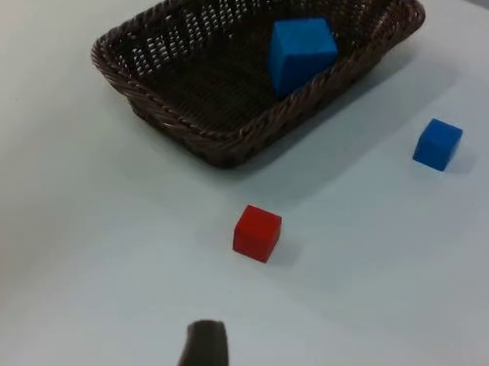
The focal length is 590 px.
<question>What is the depth value of the red block located at (257, 233)?
A: 3.617 m
B: 0.456 m
C: 0.909 m
D: 1.813 m</question>
<answer>B</answer>
<question>I need the width of the small blue block located at (436, 143).
A: 0.019 m
B: 0.031 m
C: 0.050 m</question>
<answer>B</answer>
<question>How far back from the lens is the small blue block located at (436, 143)?
A: 0.819 m
B: 0.330 m
C: 0.210 m
D: 0.520 m</question>
<answer>D</answer>
<question>How far apart are the red block located at (257, 233) and the small blue block located at (436, 143) in real space, point to point?
A: 0.282 m
B: 0.190 m</question>
<answer>B</answer>
